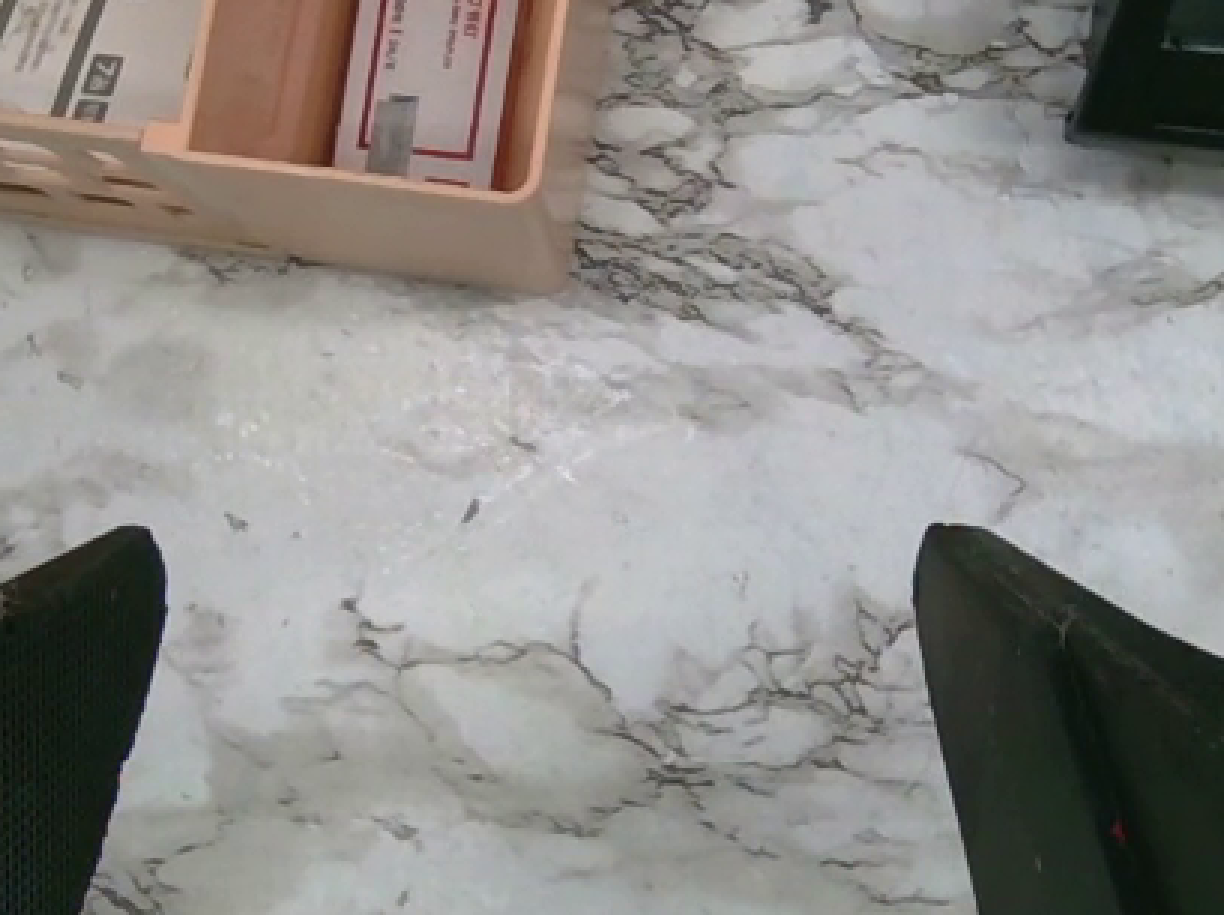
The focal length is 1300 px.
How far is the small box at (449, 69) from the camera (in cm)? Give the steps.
True size ≈ 3.8 cm
Endpoints: (351, 53), (510, 79)
Size in pixels = √((510 − 351)² + (79 − 53)²) = 161 px
Distance from the camera = focal length × true size / size in pixels = 1300 × 3.8 / 161 = 30.7 cm
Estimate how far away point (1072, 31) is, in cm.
31.1
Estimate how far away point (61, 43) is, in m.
0.29
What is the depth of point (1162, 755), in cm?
8.8
